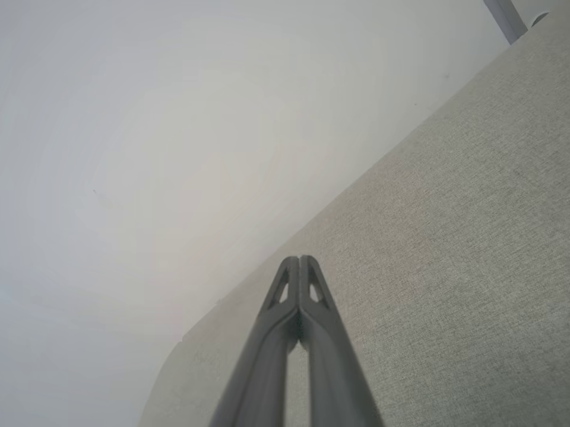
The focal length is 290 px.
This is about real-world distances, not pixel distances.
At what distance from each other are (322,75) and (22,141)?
0.605m

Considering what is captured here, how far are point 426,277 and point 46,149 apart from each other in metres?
0.723

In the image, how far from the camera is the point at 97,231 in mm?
711

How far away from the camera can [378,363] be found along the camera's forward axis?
209 mm

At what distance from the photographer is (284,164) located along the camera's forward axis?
0.611 meters

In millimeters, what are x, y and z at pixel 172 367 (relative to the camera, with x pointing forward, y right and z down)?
(604, -231, 316)

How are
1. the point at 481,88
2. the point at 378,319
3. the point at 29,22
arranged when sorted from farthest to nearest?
the point at 29,22 → the point at 481,88 → the point at 378,319

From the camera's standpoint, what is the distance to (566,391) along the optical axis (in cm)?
12.5

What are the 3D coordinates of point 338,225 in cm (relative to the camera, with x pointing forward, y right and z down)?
(37.0, 6.7, 1.5)

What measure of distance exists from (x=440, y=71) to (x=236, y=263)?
0.614 metres

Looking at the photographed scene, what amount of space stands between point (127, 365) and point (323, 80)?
1027mm

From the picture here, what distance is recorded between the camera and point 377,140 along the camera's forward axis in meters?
0.576

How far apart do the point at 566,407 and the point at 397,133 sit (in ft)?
1.695

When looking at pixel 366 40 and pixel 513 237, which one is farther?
pixel 366 40

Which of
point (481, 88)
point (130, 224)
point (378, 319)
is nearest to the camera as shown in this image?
point (378, 319)

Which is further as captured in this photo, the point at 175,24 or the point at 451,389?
the point at 175,24

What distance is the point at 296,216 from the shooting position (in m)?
0.680

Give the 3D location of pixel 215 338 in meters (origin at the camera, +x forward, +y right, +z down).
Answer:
(0.484, -0.114, 0.206)

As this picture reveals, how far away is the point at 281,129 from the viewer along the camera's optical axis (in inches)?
22.50

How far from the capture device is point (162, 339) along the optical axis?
89.5 centimetres

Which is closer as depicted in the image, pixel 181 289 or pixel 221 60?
pixel 221 60

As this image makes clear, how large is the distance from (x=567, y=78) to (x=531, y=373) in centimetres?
23.5

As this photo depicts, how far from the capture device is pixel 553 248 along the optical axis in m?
0.161
